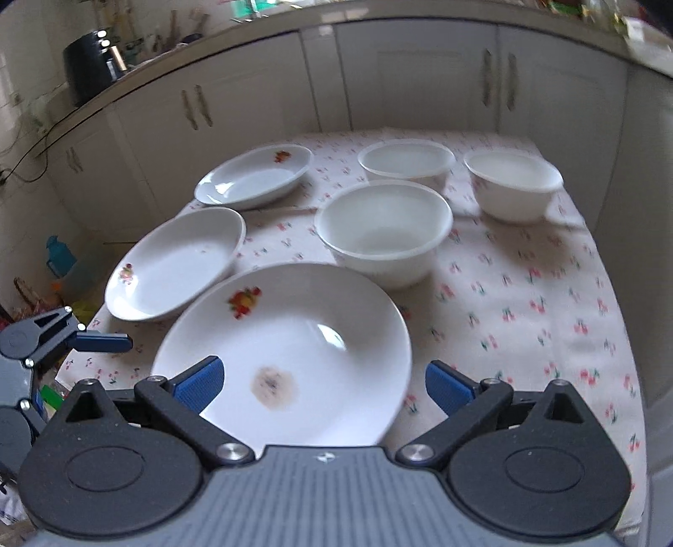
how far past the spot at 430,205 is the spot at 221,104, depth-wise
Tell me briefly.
Around 50 cm, I think.
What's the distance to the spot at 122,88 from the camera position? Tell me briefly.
Estimated at 72 cm.
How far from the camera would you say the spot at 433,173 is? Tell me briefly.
Looks like 29 cm.
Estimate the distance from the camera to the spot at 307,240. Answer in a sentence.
The camera is 33 cm from the spot at 307,240.
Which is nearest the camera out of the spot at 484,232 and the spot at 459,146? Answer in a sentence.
That's the spot at 484,232.
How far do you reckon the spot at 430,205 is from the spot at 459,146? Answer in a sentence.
It's about 28 cm.
